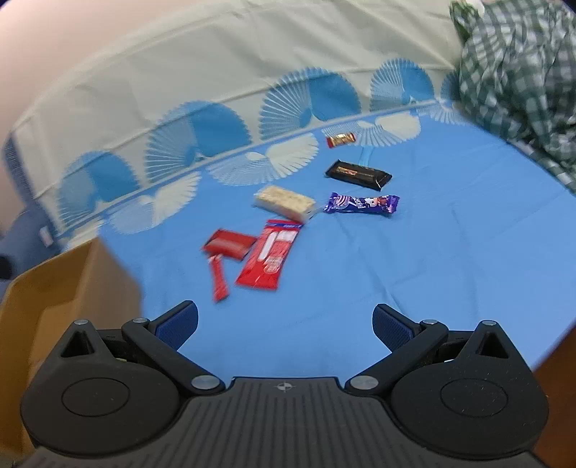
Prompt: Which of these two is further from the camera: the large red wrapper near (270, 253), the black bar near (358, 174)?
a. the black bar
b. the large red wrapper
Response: a

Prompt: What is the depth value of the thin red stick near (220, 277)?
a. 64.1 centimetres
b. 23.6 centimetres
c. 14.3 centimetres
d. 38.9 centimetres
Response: d

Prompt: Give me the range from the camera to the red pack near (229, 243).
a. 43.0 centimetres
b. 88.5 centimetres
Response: a

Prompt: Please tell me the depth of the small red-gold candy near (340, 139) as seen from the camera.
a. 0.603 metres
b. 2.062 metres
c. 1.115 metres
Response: a

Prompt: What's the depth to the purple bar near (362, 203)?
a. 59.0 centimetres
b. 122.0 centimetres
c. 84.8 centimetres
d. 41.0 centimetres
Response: d

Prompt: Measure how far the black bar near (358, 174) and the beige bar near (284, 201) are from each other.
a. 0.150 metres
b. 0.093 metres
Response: a

